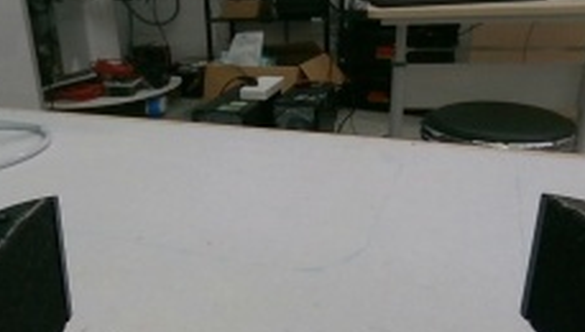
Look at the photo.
Q: Is the spot at x=570, y=100 in front of the spot at x=323, y=151, as seen from the camera? Answer yes or no.
A: no
Q: How far is the spot at x=463, y=8 from me, looking through this camera, in mm? Roughly is fine.
A: 1405
Q: Using depth, how far is the spot at x=463, y=8 from the spot at x=154, y=305, in mm? Roughly is fine.
A: 1337
Q: Am I right that the spot at x=496, y=141 is closer to the camera than the spot at x=154, y=305, or not? Answer yes or no.
A: no
